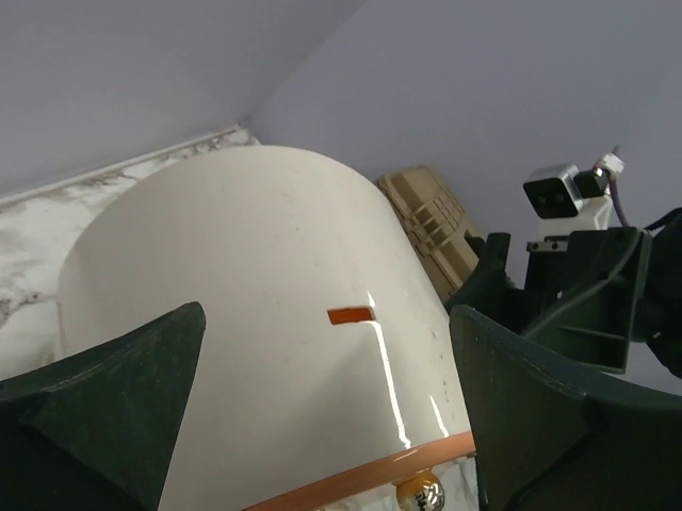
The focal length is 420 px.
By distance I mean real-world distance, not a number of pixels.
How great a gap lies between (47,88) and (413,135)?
1.920ft

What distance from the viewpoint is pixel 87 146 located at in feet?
1.32

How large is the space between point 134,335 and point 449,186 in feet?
2.42

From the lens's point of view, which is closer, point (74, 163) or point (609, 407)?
point (609, 407)

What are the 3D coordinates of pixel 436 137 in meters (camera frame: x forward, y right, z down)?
(0.753, 0.166, -0.222)

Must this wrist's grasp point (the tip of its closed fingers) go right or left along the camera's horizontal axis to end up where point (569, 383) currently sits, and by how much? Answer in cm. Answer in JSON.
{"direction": "right", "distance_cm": 4.9}

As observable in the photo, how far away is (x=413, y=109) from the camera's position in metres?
0.74

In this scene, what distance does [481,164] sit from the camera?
0.76 metres

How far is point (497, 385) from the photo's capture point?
0.341 feet

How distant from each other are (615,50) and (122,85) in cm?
68.8

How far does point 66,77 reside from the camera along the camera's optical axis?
0.971ft

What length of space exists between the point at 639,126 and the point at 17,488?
2.758ft

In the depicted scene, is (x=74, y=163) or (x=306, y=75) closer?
(x=74, y=163)

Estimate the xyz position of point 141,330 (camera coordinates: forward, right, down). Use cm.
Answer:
(11.3, -5.5, 1.9)

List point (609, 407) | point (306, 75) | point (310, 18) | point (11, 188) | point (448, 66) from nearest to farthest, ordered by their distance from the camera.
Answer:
1. point (609, 407)
2. point (11, 188)
3. point (310, 18)
4. point (448, 66)
5. point (306, 75)

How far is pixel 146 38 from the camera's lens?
0.33m

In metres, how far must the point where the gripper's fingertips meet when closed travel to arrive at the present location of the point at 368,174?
0.68

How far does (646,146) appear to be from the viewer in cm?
67.7

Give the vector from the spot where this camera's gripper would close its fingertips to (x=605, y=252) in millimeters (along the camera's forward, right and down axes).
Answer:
(140, 189, -24)

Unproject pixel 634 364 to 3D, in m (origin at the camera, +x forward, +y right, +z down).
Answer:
(0.812, 0.570, 0.205)

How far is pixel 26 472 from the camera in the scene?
2.61 inches

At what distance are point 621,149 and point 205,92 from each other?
661mm

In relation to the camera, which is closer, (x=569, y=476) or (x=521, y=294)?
(x=569, y=476)

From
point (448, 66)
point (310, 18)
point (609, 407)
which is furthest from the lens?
point (448, 66)

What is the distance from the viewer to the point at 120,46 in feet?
1.03

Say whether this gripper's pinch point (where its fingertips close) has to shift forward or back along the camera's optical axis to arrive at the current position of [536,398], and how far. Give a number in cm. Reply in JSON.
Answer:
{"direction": "back", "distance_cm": 6.6}

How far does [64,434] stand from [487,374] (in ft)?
0.31
